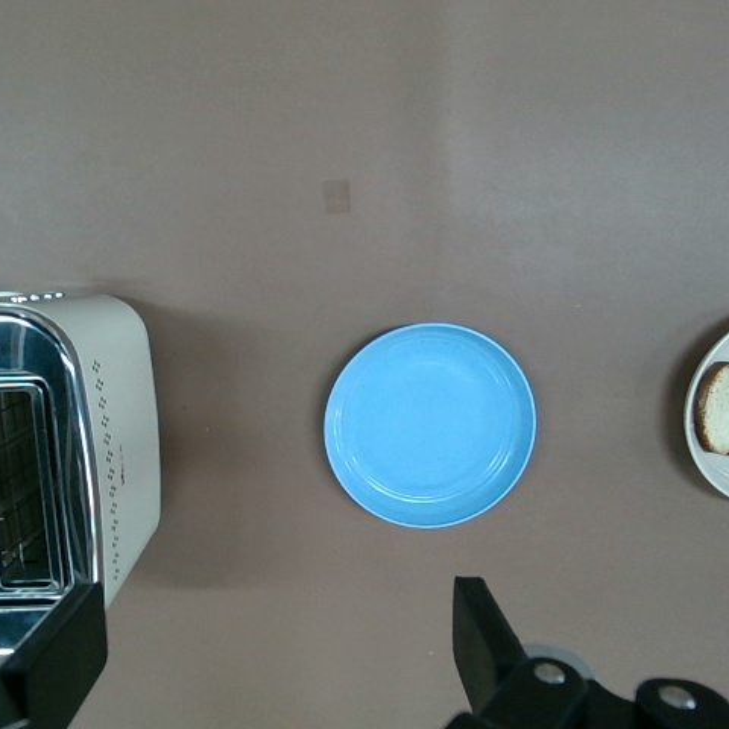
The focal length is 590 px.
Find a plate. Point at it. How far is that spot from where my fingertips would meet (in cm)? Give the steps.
Where the fingertips would meet: pixel (283, 593), depth ≈ 16.4 cm
Plate: pixel (429, 429), depth ≈ 56.5 cm
Forward = object depth − fingertip depth = 56.5 − 16.4 = 40.1 cm
Right of the fingertips ≈ 11.4 cm
Down from the fingertips ≈ -0.7 cm
Straight-line distance = √(forward² + right² + down²) = √(40.1² + 11.4² + (-0.7)²) = 41.7 cm
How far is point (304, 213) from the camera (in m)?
0.536
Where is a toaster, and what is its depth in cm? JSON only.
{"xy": [40, 378], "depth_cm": 37.4}
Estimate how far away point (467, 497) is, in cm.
57.1
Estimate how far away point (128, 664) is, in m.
0.614
